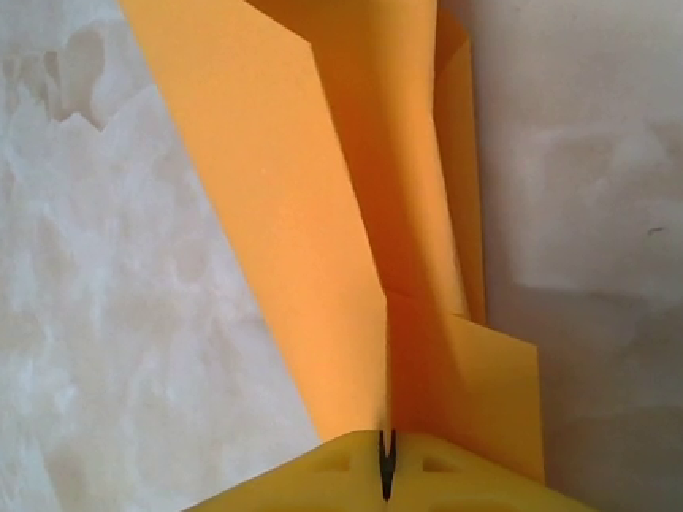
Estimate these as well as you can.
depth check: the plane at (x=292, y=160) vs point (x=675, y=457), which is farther plane at (x=292, y=160)
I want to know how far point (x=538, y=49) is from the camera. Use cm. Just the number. 8.1
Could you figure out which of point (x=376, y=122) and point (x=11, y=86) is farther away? point (x=11, y=86)
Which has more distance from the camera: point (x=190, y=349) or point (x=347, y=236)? point (x=190, y=349)
